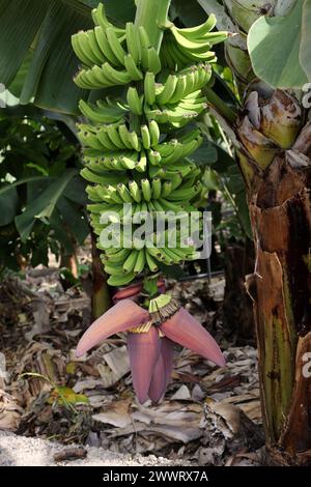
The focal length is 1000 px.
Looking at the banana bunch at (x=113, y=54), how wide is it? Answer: 0.25 metres
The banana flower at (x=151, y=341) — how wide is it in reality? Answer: 0.42 metres
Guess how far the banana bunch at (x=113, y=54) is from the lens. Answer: 3.06 metres
